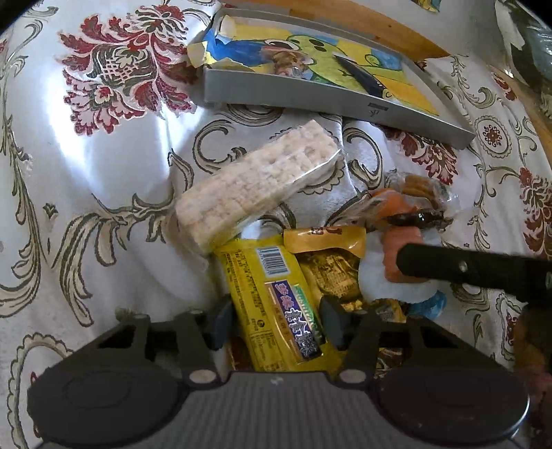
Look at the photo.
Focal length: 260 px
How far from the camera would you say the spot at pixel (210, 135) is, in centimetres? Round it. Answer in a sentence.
The spot at pixel (210, 135) sits 20 centimetres from the camera.
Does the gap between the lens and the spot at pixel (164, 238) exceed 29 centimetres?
no
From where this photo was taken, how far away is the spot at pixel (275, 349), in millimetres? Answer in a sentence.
The camera is separated from the spot at pixel (275, 349) by 126 millimetres.
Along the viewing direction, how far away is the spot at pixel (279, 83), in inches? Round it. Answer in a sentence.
The spot at pixel (279, 83) lies at roughly 7 inches from the camera.
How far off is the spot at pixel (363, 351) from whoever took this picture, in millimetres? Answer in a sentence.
The depth of the spot at pixel (363, 351) is 70 millimetres.
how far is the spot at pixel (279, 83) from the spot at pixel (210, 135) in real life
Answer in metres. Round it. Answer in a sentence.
Going straight from the spot at pixel (210, 135) to the spot at pixel (279, 83) covers 0.07 metres.
